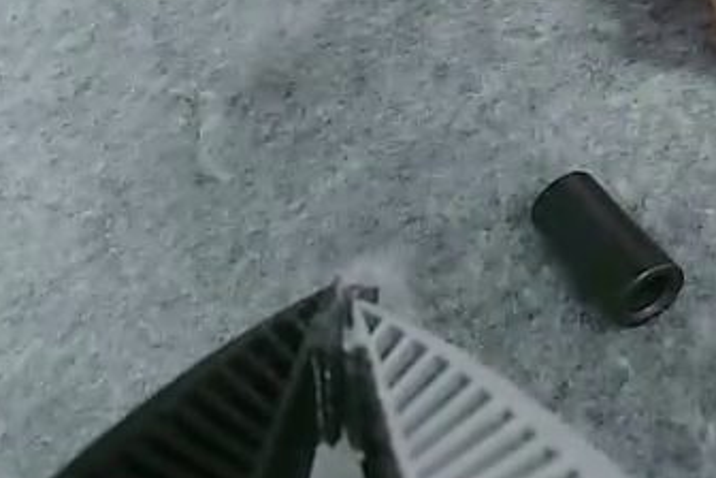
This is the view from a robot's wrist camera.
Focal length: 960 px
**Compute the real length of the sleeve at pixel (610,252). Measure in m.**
approximately 0.037 m

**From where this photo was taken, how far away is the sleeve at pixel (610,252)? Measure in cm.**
approximately 20.3 cm

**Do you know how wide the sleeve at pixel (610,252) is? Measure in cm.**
approximately 1.9 cm

